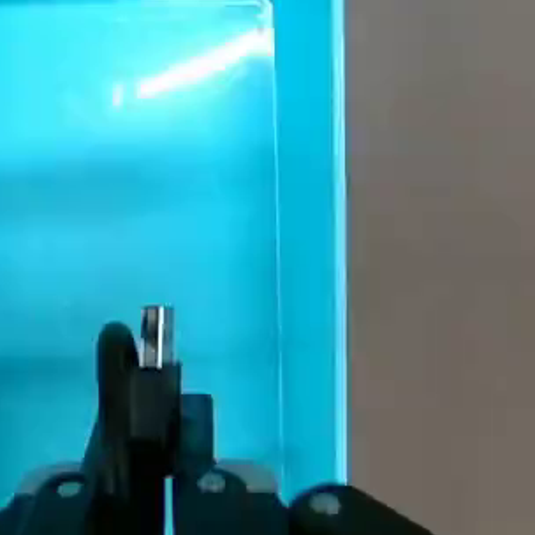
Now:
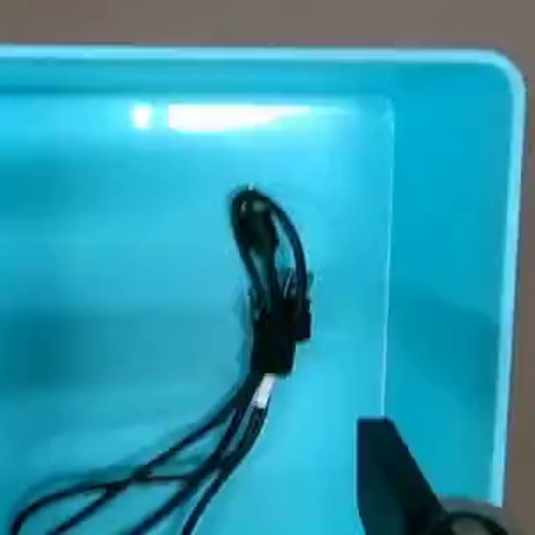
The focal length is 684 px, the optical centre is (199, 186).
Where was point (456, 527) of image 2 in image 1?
on the gripper
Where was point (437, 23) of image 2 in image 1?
out of view
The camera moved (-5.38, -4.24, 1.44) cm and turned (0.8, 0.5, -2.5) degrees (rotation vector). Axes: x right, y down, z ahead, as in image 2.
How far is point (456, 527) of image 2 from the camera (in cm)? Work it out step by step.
Same point in image 1: it moves with the camera, so can't triangulate
Depth by eye ≈ 9.5 cm
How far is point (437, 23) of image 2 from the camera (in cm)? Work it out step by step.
Same point in image 1: out of view, so can't triangulate
Depth by eye ≈ 31.3 cm
